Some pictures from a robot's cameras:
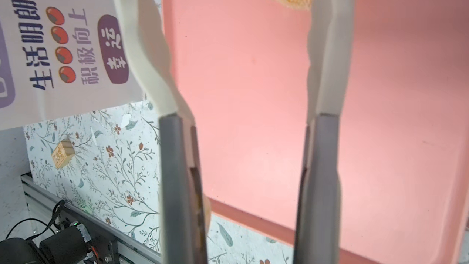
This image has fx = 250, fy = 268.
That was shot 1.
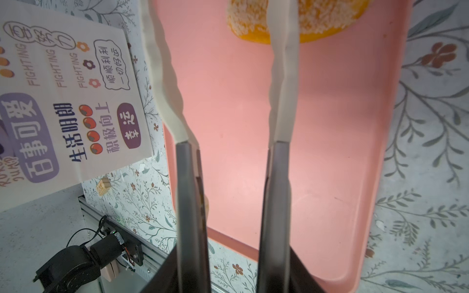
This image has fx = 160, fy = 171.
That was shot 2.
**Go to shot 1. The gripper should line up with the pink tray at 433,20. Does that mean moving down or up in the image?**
up

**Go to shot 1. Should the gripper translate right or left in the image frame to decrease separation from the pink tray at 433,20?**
right

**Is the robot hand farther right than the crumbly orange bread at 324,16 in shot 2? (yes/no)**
no

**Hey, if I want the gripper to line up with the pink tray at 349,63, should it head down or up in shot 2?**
up

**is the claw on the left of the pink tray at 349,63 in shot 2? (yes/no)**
yes

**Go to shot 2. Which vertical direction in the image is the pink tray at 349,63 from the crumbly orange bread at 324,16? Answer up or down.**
down

